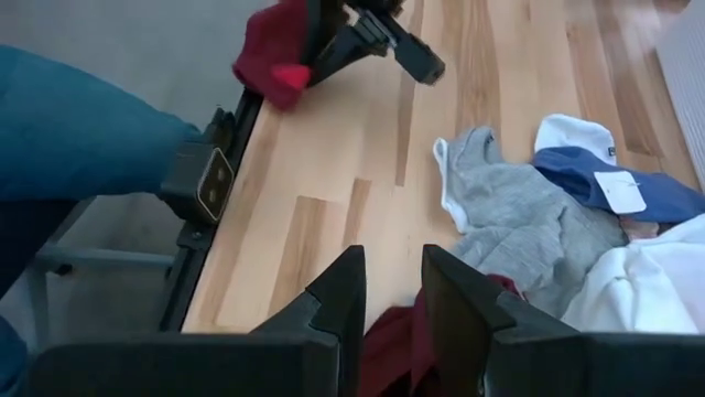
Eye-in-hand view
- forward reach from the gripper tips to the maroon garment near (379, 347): 7.1 centimeters
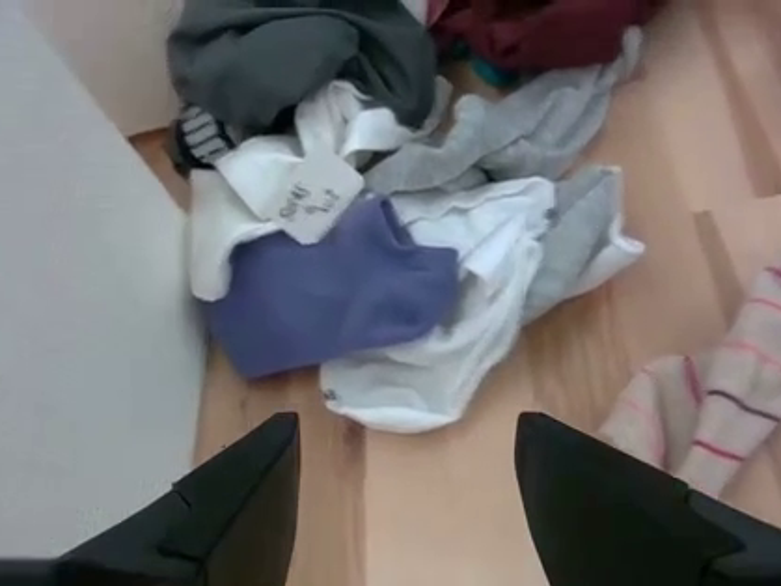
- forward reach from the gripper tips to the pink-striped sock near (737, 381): 12.2 centimeters
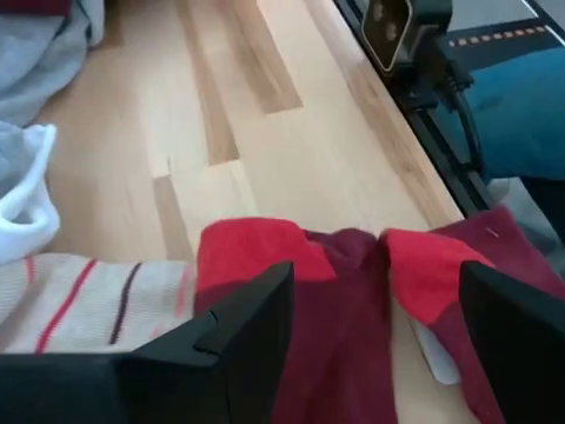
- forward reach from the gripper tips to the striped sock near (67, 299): 2.5 centimeters
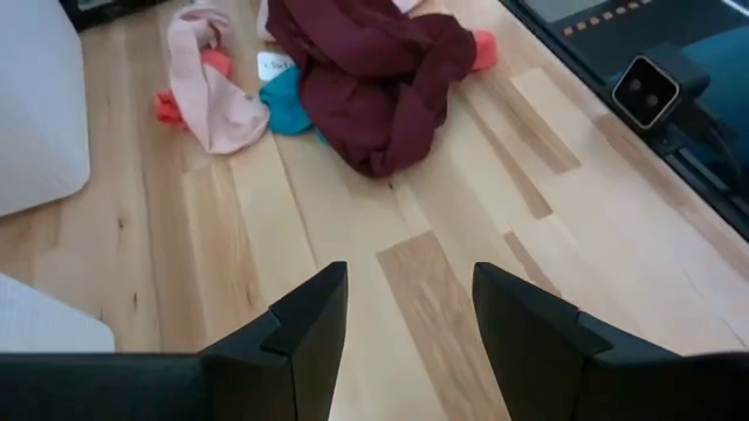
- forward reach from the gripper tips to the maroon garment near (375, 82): 25.9 centimeters
